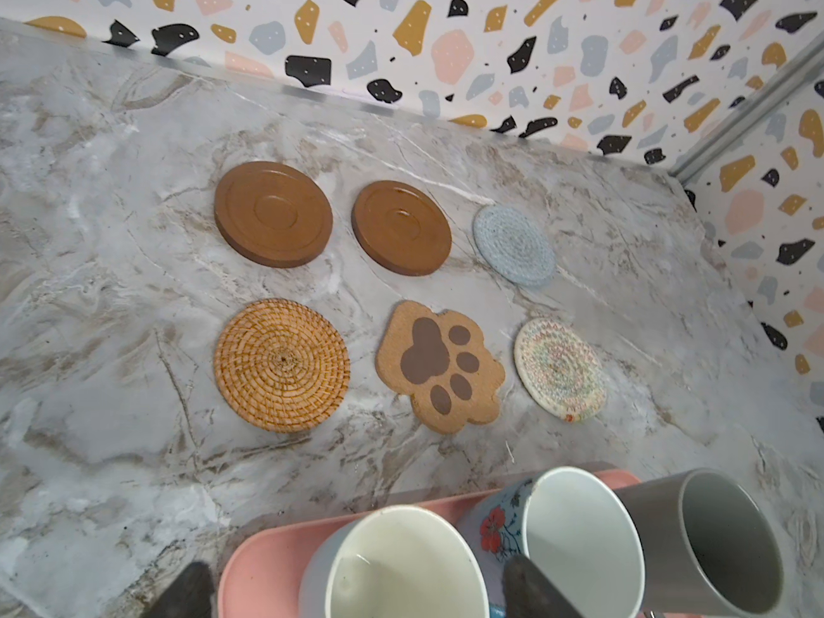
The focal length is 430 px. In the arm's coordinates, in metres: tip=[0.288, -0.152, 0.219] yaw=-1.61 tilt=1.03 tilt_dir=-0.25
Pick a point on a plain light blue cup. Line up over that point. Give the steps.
Plain light blue cup: pixel (394, 606)
Where the gripper would land: (245, 594)
Error right in the picture ≈ 0.087 m
Error up in the picture ≈ -0.007 m
Picture right, in the arm's axes = (cos(yaw), sin(yaw)) = (cos(-1.61), sin(-1.61)) = (-0.039, -0.999)
Picture up, in the arm's axes = (-sin(yaw), cos(yaw)) = (0.999, -0.039)
Move = error right * picture right + error up * picture up = 0.087 * (-0.039, -0.999) + (-0.007) * (0.999, -0.039) = (-0.010, -0.087) m
Target = tip + move = (0.288, -0.152) + (-0.010, -0.087) = (0.278, -0.239) m
Distance to move = sqrt((-0.010)^2 + (-0.087)^2) = 0.088 m
Lined up already (within 0.02 m)? 0.088 >= 0.02, so no
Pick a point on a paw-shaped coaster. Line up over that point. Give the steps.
Paw-shaped coaster: pixel (436, 364)
Where the gripper would land: (245, 594)
Error right in the picture ≈ 0.145 m
Error up in the picture ≈ 0.167 m
Picture right, in the arm's axes = (cos(yaw), sin(yaw)) = (cos(-1.61), sin(-1.61)) = (-0.039, -0.999)
Picture up, in the arm's axes = (-sin(yaw), cos(yaw)) = (0.999, -0.039)
Move = error right * picture right + error up * picture up = 0.145 * (-0.039, -0.999) + 0.167 * (0.999, -0.039) = (0.161, -0.151) m
Target = tip + move = (0.288, -0.152) + (0.161, -0.151) = (0.449, -0.303) m
Distance to move = sqrt(0.161^2 + (-0.151)^2) = 0.221 m
Lined up already (within 0.02 m)? 0.221 >= 0.02, so no
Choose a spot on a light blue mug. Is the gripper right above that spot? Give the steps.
Light blue mug: pixel (559, 520)
Where the gripper would land: (245, 594)
Error right in the picture ≈ 0.187 m
Error up in the picture ≈ 0.039 m
Picture right, in the arm's axes = (cos(yaw), sin(yaw)) = (cos(-1.61), sin(-1.61)) = (-0.039, -0.999)
Picture up, in the arm's axes = (-sin(yaw), cos(yaw)) = (0.999, -0.039)
Move = error right * picture right + error up * picture up = 0.187 * (-0.039, -0.999) + 0.039 * (0.999, -0.039) = (0.032, -0.188) m
Target = tip + move = (0.288, -0.152) + (0.032, -0.188) = (0.320, -0.340) m
Distance to move = sqrt(0.032^2 + (-0.188)^2) = 0.191 m
Lined up (within 0.02 m)? 0.191 >= 0.02, so no
